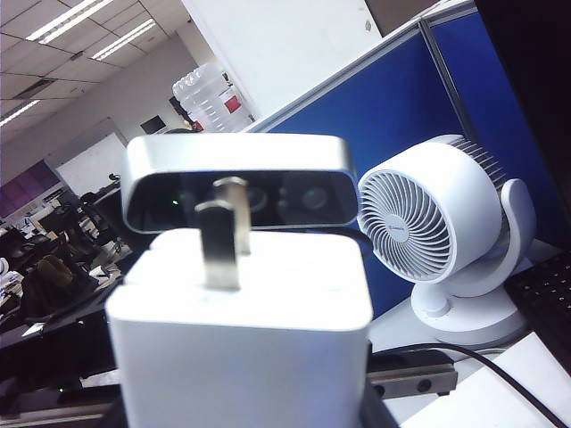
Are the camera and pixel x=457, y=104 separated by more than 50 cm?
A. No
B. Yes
B.
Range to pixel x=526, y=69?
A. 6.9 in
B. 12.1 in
B.
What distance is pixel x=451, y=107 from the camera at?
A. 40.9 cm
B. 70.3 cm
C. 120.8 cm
B.
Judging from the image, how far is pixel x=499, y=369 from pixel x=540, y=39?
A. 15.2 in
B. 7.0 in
A.
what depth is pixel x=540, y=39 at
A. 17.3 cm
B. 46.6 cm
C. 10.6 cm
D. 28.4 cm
D.
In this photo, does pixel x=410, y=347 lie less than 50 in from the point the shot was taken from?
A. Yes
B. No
A.
